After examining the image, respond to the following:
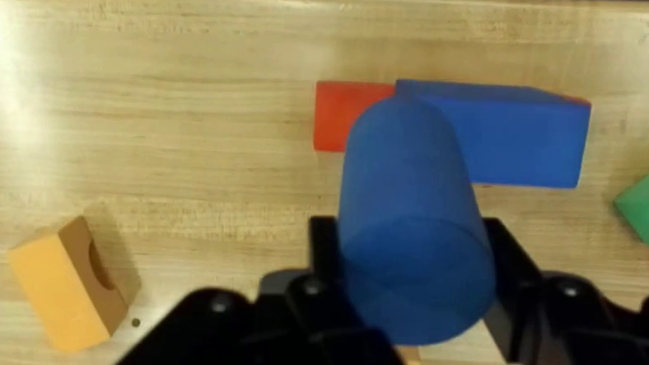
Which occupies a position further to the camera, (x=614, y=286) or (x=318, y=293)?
(x=614, y=286)

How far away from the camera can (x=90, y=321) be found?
37.0 cm

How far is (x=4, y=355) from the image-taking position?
0.421m

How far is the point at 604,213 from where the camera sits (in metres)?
0.388

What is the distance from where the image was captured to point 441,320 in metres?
0.148

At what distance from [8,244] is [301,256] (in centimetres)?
19.9

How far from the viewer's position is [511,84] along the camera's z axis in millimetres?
369

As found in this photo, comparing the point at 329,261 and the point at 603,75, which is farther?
the point at 603,75

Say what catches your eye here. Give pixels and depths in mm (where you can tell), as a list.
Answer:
- blue block [515,138]: 263 mm
- blue cylinder [416,224]: 142 mm
- red block [351,114]

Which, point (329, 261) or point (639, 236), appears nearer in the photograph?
point (329, 261)

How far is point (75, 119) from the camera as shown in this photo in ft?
1.244

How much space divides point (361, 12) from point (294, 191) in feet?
0.385

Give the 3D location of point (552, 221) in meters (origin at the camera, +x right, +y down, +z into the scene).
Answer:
(0.144, 0.025, 0.390)

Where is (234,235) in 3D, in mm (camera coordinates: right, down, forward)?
(-60, 35, 396)

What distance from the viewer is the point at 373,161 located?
168mm

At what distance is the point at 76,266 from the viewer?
365mm

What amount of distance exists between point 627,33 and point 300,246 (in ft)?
0.769

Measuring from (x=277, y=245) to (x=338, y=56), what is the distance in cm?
12.8
